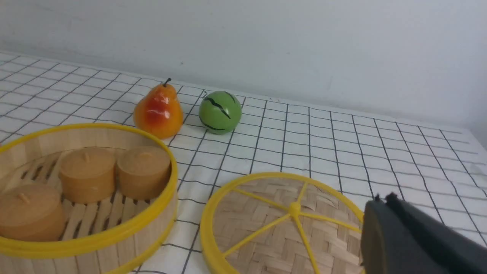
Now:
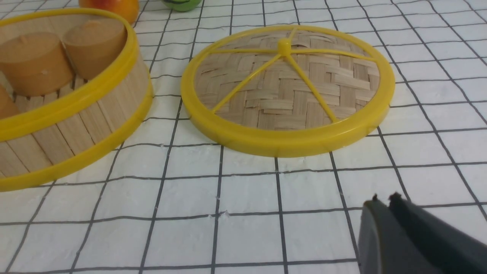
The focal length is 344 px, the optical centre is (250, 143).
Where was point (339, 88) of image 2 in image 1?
[333, 259]
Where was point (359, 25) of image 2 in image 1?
[360, 188]
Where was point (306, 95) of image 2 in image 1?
[304, 261]
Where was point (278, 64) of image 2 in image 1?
[286, 223]
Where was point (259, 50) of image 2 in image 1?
[273, 203]
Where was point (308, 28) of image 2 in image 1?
[317, 184]
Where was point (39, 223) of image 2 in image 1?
out of view
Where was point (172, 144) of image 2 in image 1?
out of view
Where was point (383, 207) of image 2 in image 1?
on the gripper
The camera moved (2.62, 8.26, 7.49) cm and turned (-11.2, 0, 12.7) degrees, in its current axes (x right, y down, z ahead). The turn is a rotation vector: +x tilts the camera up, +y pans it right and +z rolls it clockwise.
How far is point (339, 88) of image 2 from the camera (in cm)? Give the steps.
In image 1: (333, 259)
Lens distortion: small
Without the rotation = (333, 259) rotated by (11.2, 0, -12.7) degrees = (345, 169)
Shift in y = 169 - 88 = 81 px
Pixels from centre = 169 - 143 = 26 px
Depth = (focal length * move down - pixels from centre * move ahead) / shift = (344 * 8.26 - 26 * 7.49) / 81 = (2841.44 - 194.74) / 81 = 2646.7 / 81 = 32.7 cm
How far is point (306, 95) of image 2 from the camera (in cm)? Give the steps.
In image 1: (304, 261)
Lens distortion: small
Without the rotation = (304, 261) rotated by (11.2, 0, -12.7) degrees = (318, 176)
Shift in y = 176 - 95 = 81 px
Pixels from centre = 176 - 143 = 33 px
Depth = (focal length * move down - pixels from centre * move ahead) / shift = (344 * 8.26 - 33 * 7.49) / 81 = (2841.44 - 247.17) / 81 = 2594.27 / 81 = 32.0 cm
